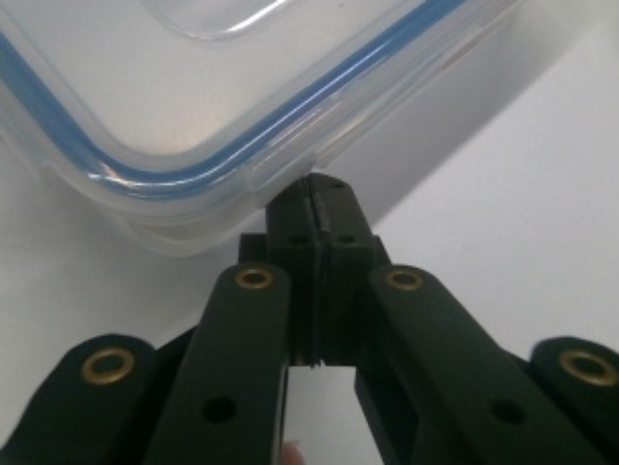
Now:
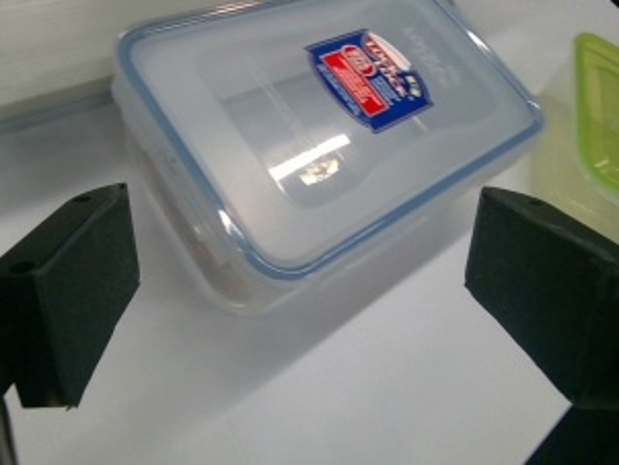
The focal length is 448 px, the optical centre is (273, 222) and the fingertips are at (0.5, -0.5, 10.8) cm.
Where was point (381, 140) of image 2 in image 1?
out of view
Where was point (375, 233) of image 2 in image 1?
[364, 71]
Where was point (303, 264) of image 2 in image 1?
[205, 160]
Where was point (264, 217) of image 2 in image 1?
[115, 71]
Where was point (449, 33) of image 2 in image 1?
out of view
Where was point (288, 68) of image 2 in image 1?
out of view
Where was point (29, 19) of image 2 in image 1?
out of view
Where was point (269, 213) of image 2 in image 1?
[126, 60]
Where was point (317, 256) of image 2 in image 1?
[237, 137]
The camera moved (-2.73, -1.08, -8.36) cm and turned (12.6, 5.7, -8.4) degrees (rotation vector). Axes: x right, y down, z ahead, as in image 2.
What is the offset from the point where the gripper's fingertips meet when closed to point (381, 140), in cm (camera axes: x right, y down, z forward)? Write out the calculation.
Same point in image 1: out of view, so can't triangulate
Depth ≈ 18.6 cm
Right of the camera = (x - centre x) · depth / focal length = (381 - 273) · 18.6 / 448 = 4.5 cm
Down from the camera = (y - centre y) · depth / focal length = (140 - 222) · 18.6 / 448 = -3.4 cm
Offset = (right, down, depth) - fingertips = (4.5, -3.4, 18.6) - (0.5, -0.5, 10.8) = (4.0, -2.9, 7.8) cm
Between the fingers? no
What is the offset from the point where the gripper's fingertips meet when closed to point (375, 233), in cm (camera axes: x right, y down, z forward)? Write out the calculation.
Same point in image 1: (364, 71)
Lens distortion: small
With the camera's turn undone = (364, 71) rotated by (-12.6, -5.7, 8.4) degrees = (328, 187)
Disparity in x = 328 - 375 = -47 px
Pixels from centre = 328 - 273 = 55 px
Depth = (focal length · move right - pixels from centre · move ahead) / disparity = (448 · (-2.73) - 55 · (-8.36)) / (-47) = (-1223.04 - (-459.8)) / (-47) = -763.24 / (-47) = 16.2 cm
Right of the camera = (x - centre x) · depth / focal length = (375 - 273) · 16.2 / 448 = 3.7 cm
Down from the camera = (y - centre y) · depth / focal length = (233 - 222) · 16.2 / 448 = 0.4 cm
Offset = (right, down, depth) - fingertips = (3.7, 0.4, 16.2) - (0.5, -0.5, 10.8) = (3.2, 0.9, 5.4) cm
Between the fingers? no
